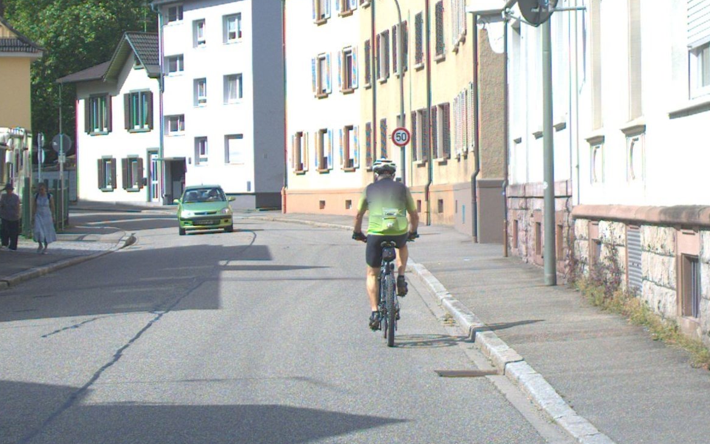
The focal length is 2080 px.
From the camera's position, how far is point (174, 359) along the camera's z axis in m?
18.3

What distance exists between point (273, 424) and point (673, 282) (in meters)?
6.37

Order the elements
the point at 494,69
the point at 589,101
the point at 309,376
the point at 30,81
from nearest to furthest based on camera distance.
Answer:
1. the point at 309,376
2. the point at 589,101
3. the point at 494,69
4. the point at 30,81

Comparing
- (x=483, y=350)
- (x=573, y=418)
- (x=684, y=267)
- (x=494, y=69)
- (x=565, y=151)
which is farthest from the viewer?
(x=494, y=69)

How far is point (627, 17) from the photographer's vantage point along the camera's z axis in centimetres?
2271

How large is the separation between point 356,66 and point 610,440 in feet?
215

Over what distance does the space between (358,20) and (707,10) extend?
5956 centimetres

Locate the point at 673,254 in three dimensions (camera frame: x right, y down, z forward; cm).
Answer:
(284, 29, 1861)

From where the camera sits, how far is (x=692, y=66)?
1790 centimetres

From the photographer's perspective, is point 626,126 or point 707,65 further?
point 626,126

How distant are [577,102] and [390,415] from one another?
15111 millimetres

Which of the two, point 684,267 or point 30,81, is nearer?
point 684,267

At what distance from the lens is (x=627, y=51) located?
2276 centimetres

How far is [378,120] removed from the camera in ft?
246

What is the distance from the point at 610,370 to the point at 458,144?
43553 millimetres

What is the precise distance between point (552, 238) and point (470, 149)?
25.2 metres

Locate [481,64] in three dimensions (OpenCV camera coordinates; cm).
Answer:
(318, -395, 5241)

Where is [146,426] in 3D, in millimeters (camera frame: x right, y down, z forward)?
(-1326, 1290, 13208)

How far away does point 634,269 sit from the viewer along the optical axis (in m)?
21.7

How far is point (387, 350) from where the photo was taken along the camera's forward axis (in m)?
19.2

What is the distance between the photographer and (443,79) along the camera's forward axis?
6168cm

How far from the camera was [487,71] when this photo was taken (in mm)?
49764

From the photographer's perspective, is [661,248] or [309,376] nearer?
[309,376]
